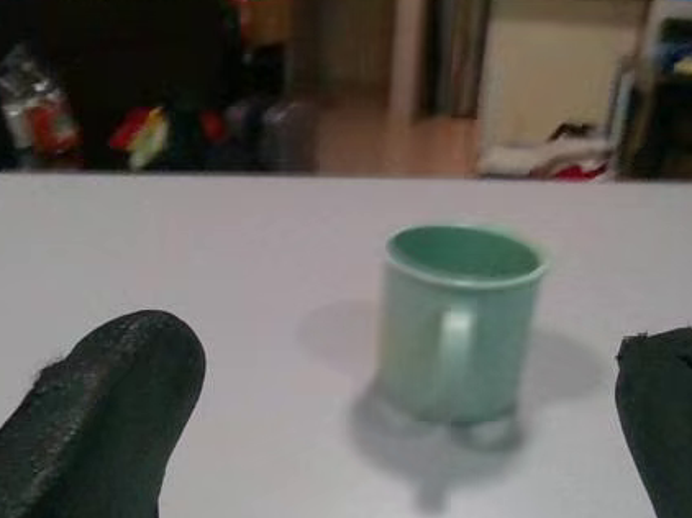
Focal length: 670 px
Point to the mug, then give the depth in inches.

(459, 322), 11.8 inches

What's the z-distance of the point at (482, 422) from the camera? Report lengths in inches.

12.9

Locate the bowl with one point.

not in the image

